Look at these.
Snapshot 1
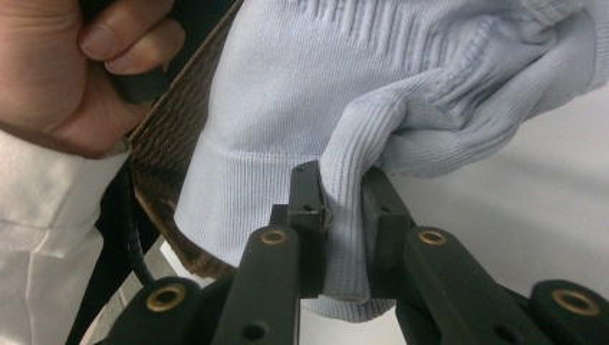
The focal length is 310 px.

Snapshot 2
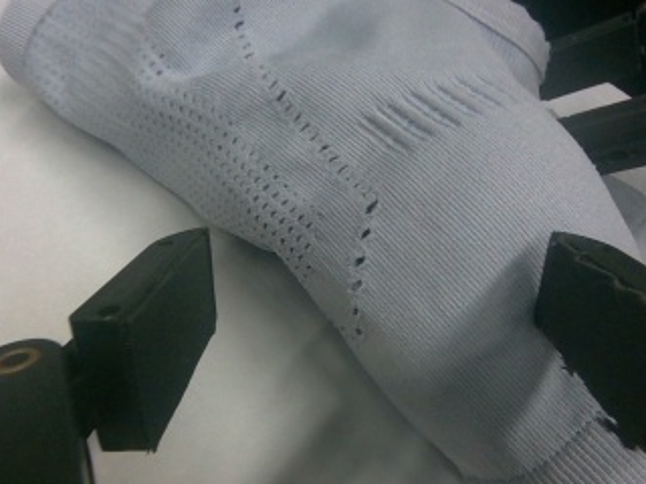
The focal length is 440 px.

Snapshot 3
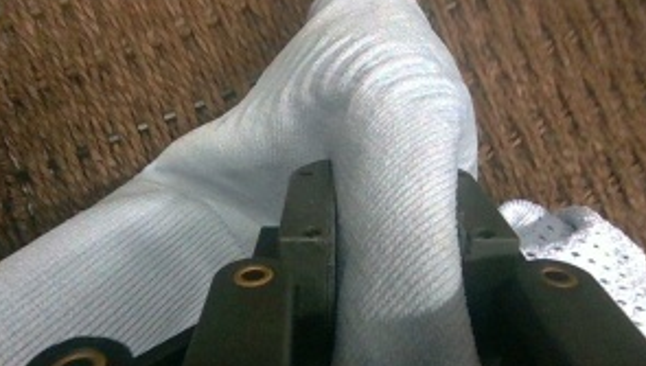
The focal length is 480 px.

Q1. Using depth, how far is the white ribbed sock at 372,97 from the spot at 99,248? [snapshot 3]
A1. ~73 millimeters

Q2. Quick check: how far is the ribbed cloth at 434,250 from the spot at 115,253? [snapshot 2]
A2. ~106 millimeters

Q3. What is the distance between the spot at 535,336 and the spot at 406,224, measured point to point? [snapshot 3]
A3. ~26 millimeters

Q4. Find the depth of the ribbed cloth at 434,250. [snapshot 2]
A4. ~110 millimeters

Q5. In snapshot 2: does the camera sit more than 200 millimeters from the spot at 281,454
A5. no

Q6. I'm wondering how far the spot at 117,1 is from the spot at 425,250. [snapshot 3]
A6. ~144 millimeters

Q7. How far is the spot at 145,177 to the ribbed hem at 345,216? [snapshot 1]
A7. ~379 millimeters

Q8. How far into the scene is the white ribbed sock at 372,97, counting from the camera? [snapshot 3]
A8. ~93 millimeters

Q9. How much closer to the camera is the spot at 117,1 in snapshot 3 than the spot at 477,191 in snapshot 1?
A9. 93 millimeters

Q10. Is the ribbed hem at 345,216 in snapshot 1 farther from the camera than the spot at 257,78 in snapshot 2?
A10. no

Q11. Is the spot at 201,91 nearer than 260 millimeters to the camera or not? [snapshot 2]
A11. yes

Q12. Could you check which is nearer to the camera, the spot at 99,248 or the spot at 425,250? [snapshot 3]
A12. the spot at 425,250

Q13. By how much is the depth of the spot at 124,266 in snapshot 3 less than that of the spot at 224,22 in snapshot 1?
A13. 309 millimeters

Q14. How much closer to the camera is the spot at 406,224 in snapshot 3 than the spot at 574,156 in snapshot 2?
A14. 27 millimeters

